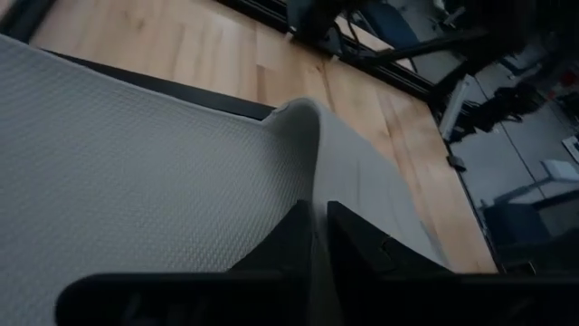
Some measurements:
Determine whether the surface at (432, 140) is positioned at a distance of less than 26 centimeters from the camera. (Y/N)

N

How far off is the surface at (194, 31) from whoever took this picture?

It's 40.8 centimeters away.

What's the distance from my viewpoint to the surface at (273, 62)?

It's 46.6 centimeters away.

